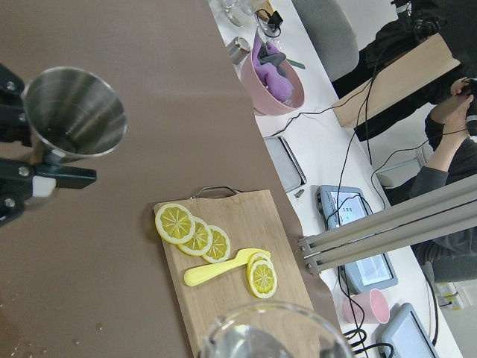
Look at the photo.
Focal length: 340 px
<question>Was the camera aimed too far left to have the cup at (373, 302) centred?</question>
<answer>yes</answer>
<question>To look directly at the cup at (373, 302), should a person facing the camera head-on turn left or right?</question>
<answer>left</answer>
